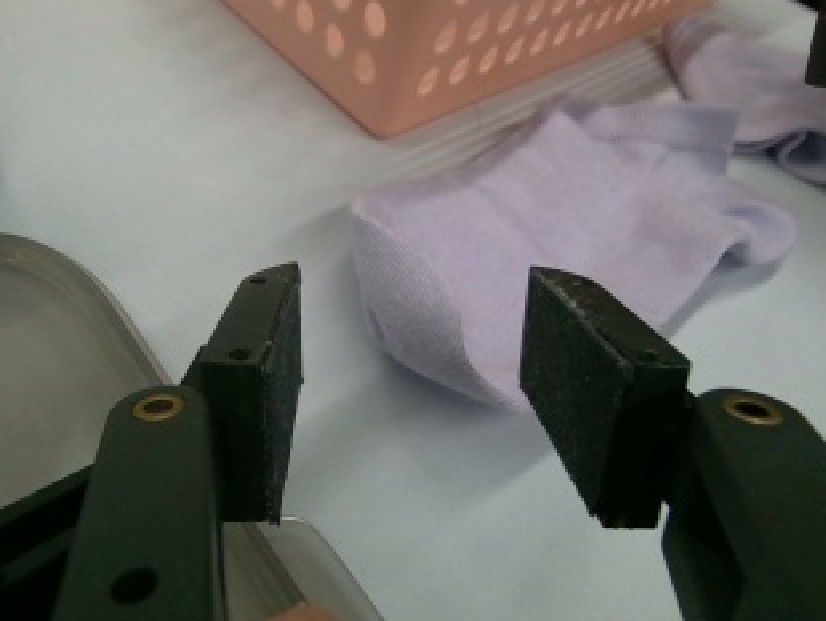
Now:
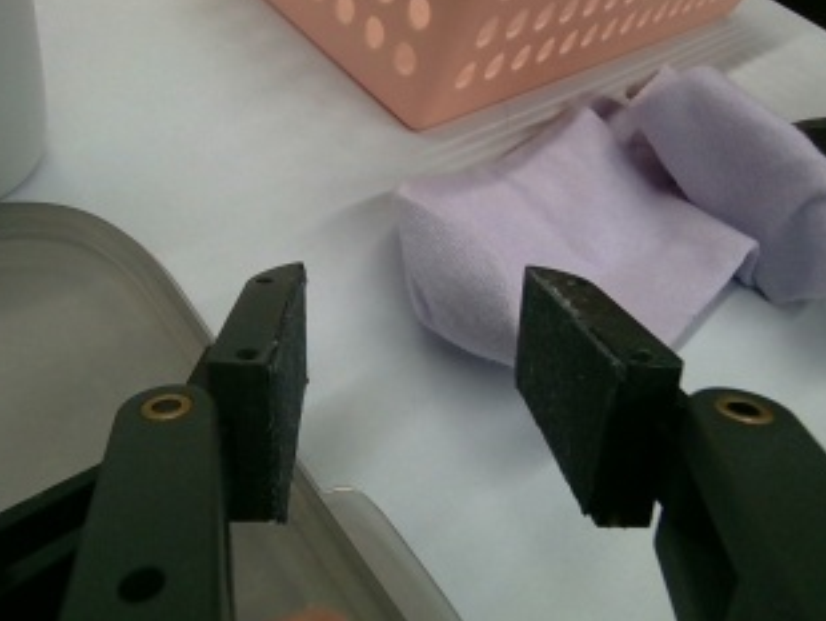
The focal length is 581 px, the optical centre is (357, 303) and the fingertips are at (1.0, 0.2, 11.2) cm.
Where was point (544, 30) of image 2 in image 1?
[511, 31]
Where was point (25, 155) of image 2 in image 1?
out of view
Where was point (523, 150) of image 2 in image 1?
[491, 155]
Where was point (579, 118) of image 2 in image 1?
[550, 120]
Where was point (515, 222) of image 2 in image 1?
[482, 229]
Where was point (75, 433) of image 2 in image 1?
[15, 467]
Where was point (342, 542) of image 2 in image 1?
[281, 577]
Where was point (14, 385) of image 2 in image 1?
out of view
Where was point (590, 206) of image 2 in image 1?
[560, 209]
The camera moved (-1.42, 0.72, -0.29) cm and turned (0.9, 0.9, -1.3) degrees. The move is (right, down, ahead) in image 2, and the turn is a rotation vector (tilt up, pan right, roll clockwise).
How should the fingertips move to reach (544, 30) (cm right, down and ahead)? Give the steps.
Match in image 1: (511, 31)
Lens distortion: small
Corrected for the turn = (511, 31) rotated by (-0.9, -0.9, 1.3) degrees = (506, 47)
Shift in x = 506 - 544 = -38 px
Pixels from centre = 506 - 357 = 149 px
Depth = (focal length * move right - pixels from centre * move ahead) / shift = (581 * (-1.42) - 149 * (-0.29)) / (-38) = (-825.02 - (-43.21)) / (-38) = -781.81 / (-38) = 20.6 cm
Right of the camera = (x - centre x) * depth / focal length = (544 - 357) * 20.6 / 581 = 6.6 cm
Down from the camera = (y - centre y) * depth / focal length = (30 - 303) * 20.6 / 581 = -9.7 cm
Offset = (right, down, depth) - fingertips = (6.6, -9.7, 20.6) - (1.0, 0.2, 11.2) = (5.6, -9.9, 9.4) cm
Is that point where the fingertips would close? no
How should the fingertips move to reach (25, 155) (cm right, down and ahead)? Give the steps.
Match in image 1: out of view, so can't triangulate
Depth by eye ~ 14.0 cm
Right of the camera = (x - centre x) * depth / focal length = (25 - 357) * 14.0 / 581 = -8.0 cm
Down from the camera = (y - centre y) * depth / focal length = (155 - 303) * 14.0 / 581 = -3.6 cm
Offset = (right, down, depth) - fingertips = (-8.0, -3.6, 14.0) - (1.0, 0.2, 11.2) = (-9.0, -3.8, 2.8) cm
Is that point where the fingertips would close? no
